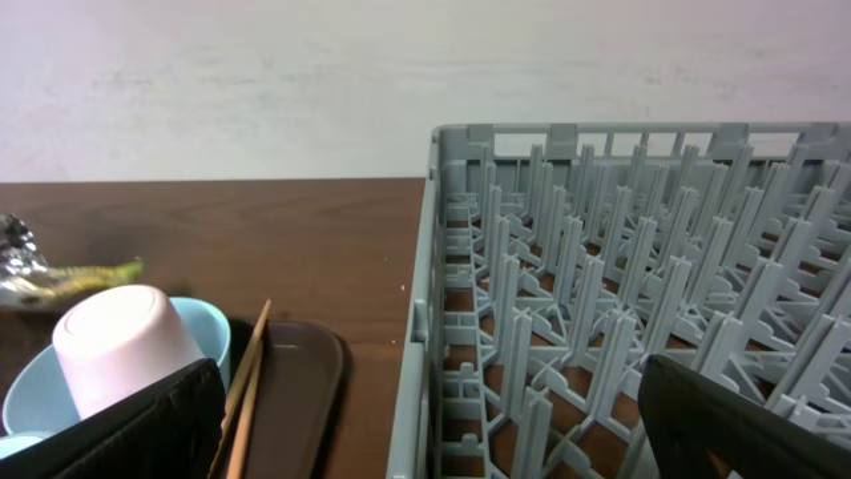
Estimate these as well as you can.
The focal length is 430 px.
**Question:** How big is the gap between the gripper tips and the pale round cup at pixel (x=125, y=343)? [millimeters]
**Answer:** 206 mm

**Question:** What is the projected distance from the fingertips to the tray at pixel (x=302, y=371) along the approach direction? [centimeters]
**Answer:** 17.3 cm

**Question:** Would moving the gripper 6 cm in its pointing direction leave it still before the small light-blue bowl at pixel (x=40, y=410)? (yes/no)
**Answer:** yes

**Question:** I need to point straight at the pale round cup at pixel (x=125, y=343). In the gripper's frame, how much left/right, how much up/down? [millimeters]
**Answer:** left: 158 mm, down: 74 mm

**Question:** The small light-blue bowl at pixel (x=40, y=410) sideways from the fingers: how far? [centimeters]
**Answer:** left: 22.8 cm

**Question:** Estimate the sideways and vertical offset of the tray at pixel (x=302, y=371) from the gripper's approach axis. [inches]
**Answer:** left: 3.5 in, down: 5.8 in

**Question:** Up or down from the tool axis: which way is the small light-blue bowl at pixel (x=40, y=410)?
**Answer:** down

